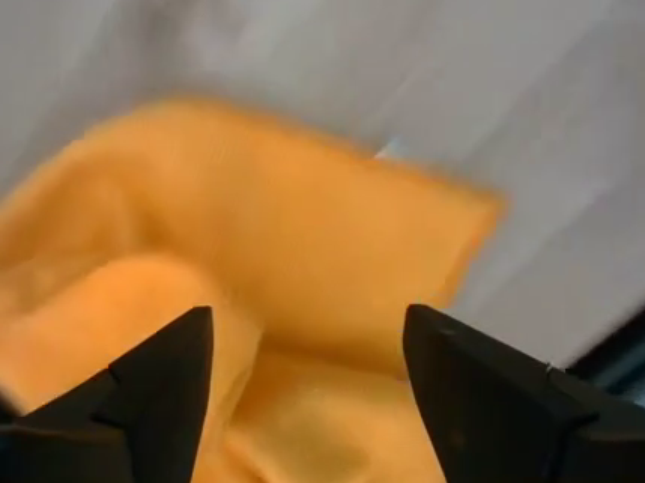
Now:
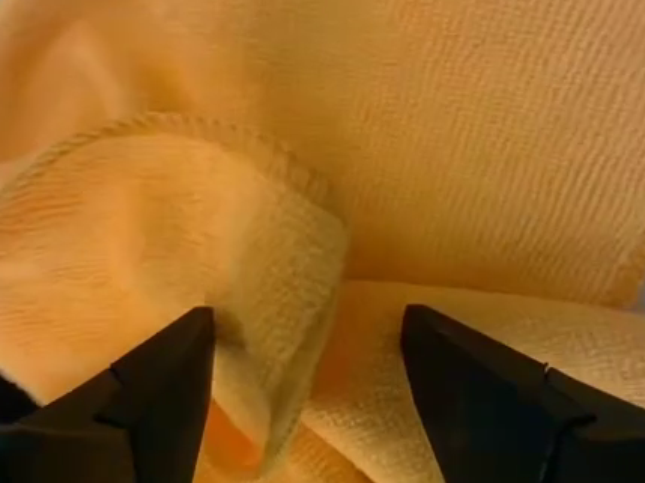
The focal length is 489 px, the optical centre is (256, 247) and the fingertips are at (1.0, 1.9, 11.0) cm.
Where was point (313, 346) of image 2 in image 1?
[233, 396]
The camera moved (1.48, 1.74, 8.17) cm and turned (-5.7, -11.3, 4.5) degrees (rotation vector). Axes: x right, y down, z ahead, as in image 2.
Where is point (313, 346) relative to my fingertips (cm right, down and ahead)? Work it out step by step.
In image 1: (233, 396)
Lens distortion: too large to triangulate
Depth by eye ≈ 10.2 cm
Right of the camera = (x - centre x) × depth / focal length = (313 - 256) × 10.2 / 489 = 1.2 cm
Down from the camera = (y - centre y) × depth / focal length = (346 - 247) × 10.2 / 489 = 2.1 cm
Offset = (right, down, depth) - fingertips = (1.2, 2.1, 10.2) - (1.0, 1.9, 11.0) = (0.2, 0.2, -0.8) cm
Would the fingertips close on that exact spot? yes
